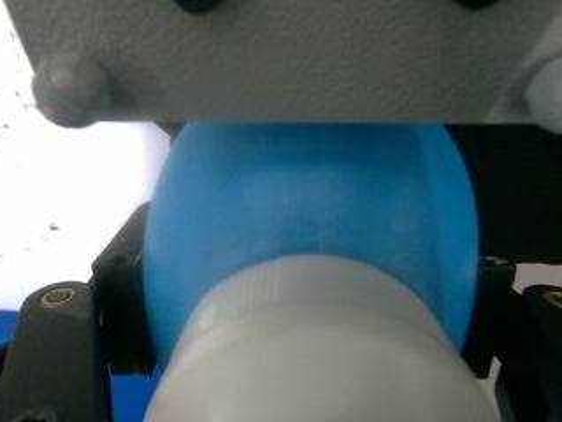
Answer this for the image: the surface at [248, 368] closer to the camera than the surface at [239, 220]? (Y/N)
Y
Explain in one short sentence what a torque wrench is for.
A torque wrench tightens a bolt or nut to a specific torque.
Can you tell me which is farther away, the surface at [352, 254] or the surface at [324, 356]?
the surface at [352, 254]
Could you check if the surface at [420, 210] is closer to the camera than 10 centimetres? (Y/N)
Y
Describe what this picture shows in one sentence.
A close-up view shows a rounded blue object with a whitish cylindrical part in front of it, between black gripper parts and below a textured grey plate.
the depth at the blue bottle located at [309, 229]?
around 6.5 centimetres
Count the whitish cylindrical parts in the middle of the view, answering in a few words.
Just one.
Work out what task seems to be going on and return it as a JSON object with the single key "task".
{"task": "gripping a rounded blue object with a whitish cylindrical part"}
